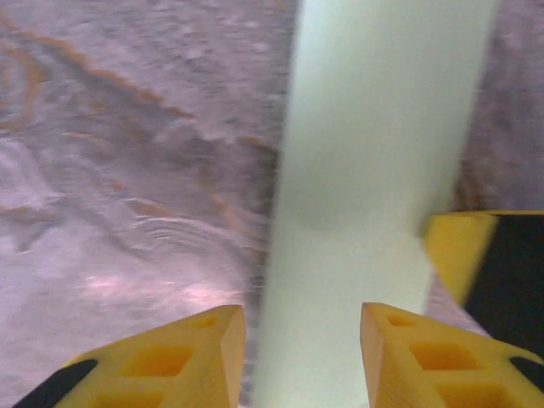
tool tip to the green paper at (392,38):
10.8 cm.
